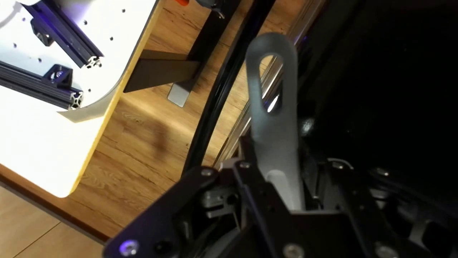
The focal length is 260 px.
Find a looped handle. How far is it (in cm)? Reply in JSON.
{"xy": [274, 132], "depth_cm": 16.8}
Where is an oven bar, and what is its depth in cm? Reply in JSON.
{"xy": [218, 100], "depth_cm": 33.5}
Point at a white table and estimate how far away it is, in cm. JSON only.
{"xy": [39, 143], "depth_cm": 41.4}
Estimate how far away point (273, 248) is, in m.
0.071
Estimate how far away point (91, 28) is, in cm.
35.3
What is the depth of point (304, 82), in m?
0.245
